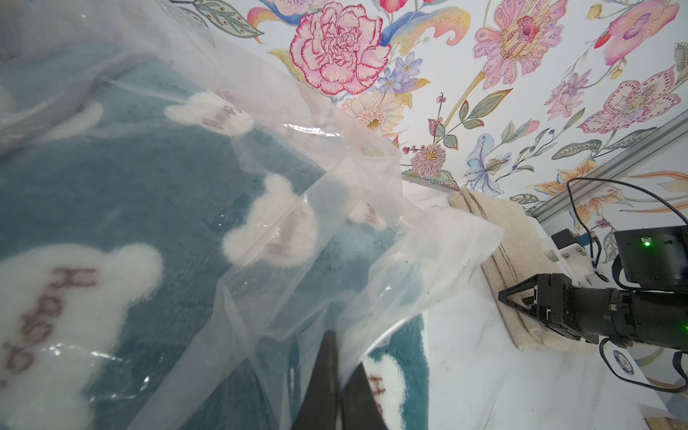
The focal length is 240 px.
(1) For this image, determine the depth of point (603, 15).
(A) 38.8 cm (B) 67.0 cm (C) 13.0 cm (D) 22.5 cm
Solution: (A)
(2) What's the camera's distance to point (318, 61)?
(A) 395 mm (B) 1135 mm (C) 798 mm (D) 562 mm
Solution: (A)
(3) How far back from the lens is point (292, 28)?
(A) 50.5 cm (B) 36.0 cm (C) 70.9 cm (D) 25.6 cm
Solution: (B)
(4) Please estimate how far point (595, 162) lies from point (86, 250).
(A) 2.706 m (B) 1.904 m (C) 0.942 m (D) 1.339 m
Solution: (C)
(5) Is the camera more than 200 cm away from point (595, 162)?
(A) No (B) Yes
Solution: (A)
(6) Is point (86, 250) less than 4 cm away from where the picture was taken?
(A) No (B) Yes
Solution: (A)
